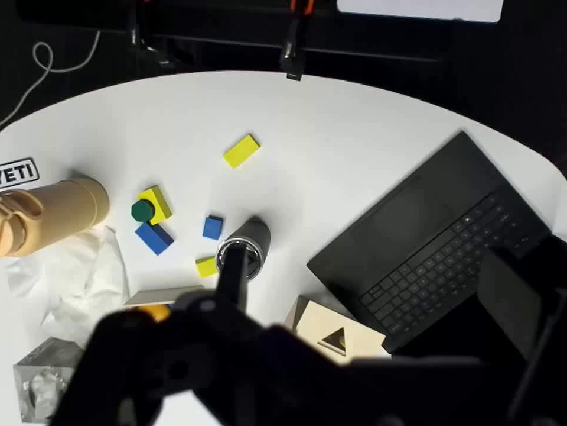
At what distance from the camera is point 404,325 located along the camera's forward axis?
2.564 ft

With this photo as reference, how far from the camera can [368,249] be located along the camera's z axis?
2.488 feet

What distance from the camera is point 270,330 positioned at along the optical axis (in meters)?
0.097

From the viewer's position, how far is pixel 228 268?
0.139 m

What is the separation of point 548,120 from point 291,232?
969mm

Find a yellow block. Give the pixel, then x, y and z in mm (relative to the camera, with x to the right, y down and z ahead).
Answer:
(241,152), at (-71, -103, 740)

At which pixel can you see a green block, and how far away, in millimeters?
(142, 210), 759 millimeters

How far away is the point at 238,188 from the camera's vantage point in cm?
76.0

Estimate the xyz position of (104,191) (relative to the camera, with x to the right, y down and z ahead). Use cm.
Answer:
(-32.7, -3.8, 79.0)

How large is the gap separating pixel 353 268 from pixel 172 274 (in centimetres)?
33.4

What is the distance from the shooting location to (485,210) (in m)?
0.725

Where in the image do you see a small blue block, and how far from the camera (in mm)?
(212,227), 770 mm

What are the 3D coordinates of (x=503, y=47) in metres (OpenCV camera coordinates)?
(0.630, -0.475, 1.248)

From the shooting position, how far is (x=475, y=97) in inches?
50.62

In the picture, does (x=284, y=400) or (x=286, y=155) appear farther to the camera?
(x=286, y=155)

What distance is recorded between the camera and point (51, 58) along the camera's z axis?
1.424 m

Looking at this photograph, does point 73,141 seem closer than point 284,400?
No

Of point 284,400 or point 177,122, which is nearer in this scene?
point 284,400

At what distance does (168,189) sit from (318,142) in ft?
0.919

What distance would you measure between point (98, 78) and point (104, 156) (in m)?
0.776
